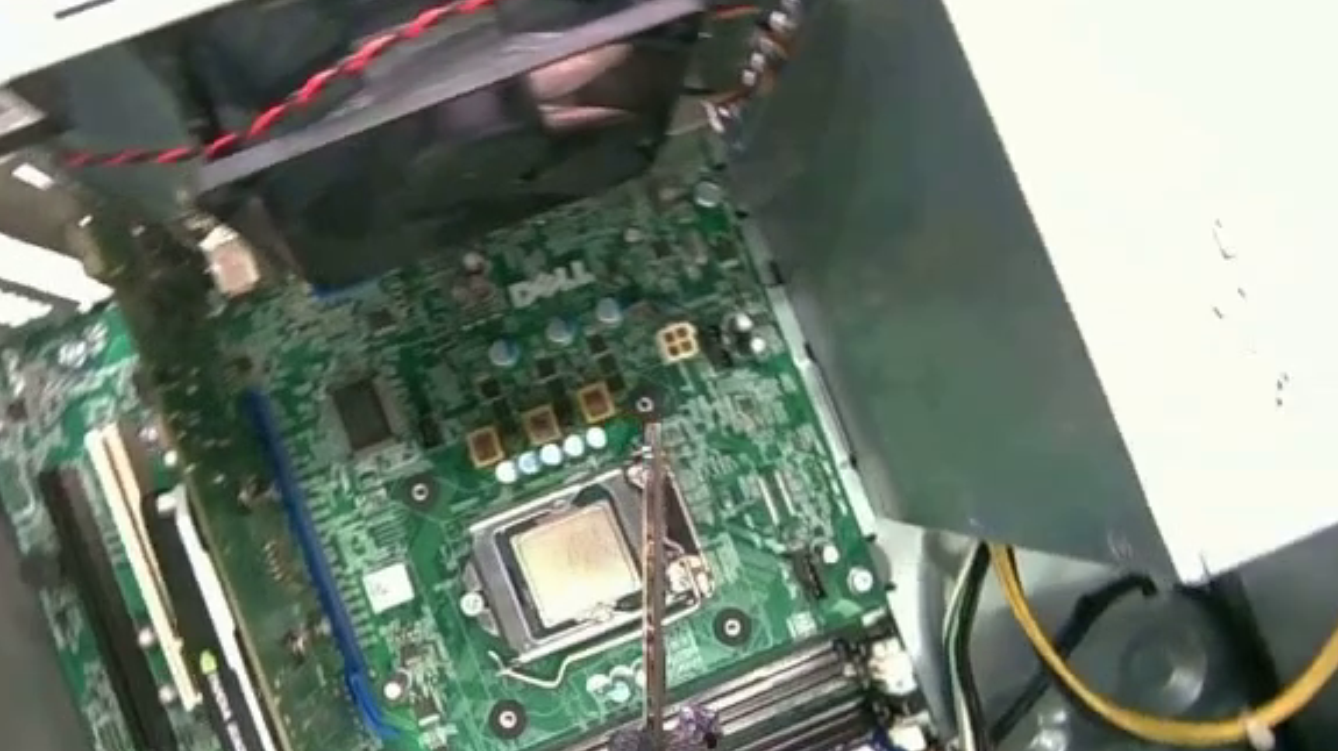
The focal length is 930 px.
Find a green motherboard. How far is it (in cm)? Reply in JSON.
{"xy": [389, 463], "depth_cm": 28.7}
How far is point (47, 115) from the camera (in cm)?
14.7
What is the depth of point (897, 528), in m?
0.30
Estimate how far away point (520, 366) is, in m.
0.29
